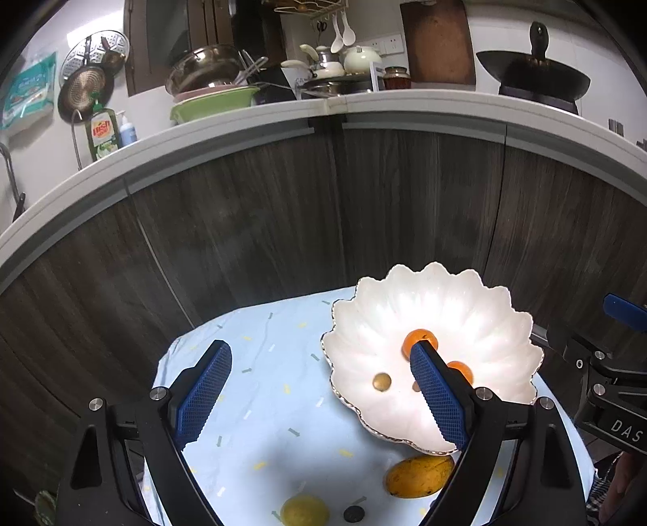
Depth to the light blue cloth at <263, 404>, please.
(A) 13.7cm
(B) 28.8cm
B

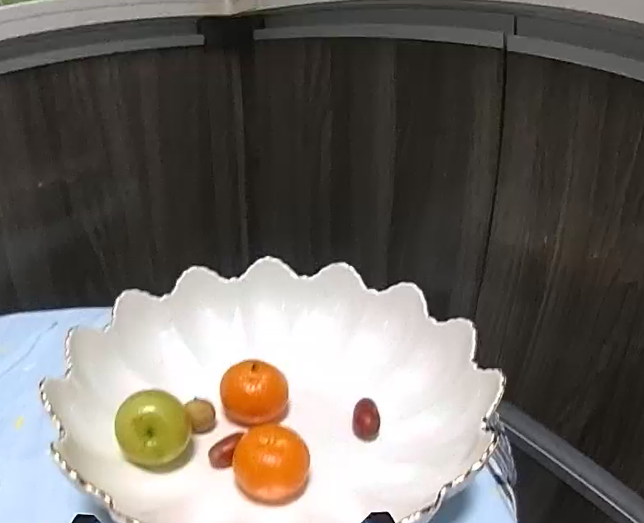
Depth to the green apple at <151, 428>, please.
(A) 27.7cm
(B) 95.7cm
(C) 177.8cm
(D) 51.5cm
A

